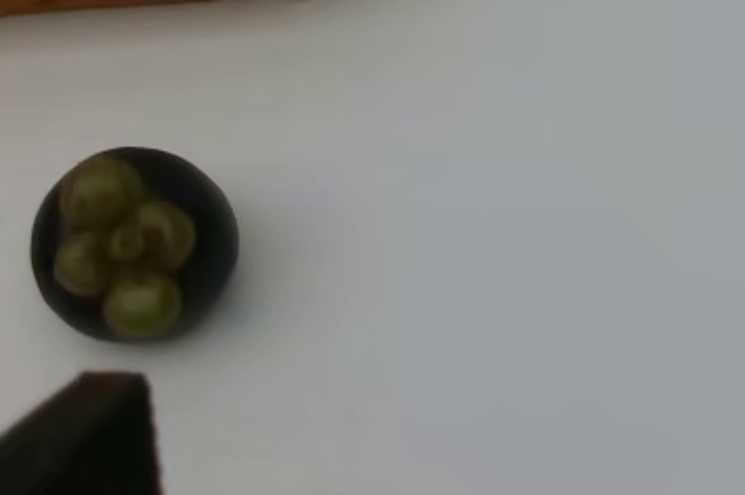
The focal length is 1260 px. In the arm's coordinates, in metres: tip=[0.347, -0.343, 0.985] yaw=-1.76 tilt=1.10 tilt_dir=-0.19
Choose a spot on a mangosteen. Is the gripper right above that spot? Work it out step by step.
Mangosteen: at (135, 246)
Where the gripper would land: below the image
Error right in the image ≈ -0.131 m
Error up in the image ≈ 0.172 m
Image right, in the arm's axes = (cos(yaw), sin(yaw)) = (cos(-1.76), sin(-1.76)) = (-0.188, -0.982)
Image up, in the arm's axes = (-sin(yaw), cos(yaw)) = (0.982, -0.188)
Move = error right × image right + error up × image up = -0.131 × (-0.188, -0.982) + 0.172 × (0.982, -0.188) = (0.194, 0.096) m
Target = tip + move = (0.347, -0.343) + (0.194, 0.096) = (0.541, -0.247) m
Length of the move = √(0.194² + 0.096²) = 0.216 m
Lined up (within 0.02 m)? 0.216 ≥ 0.02, so no
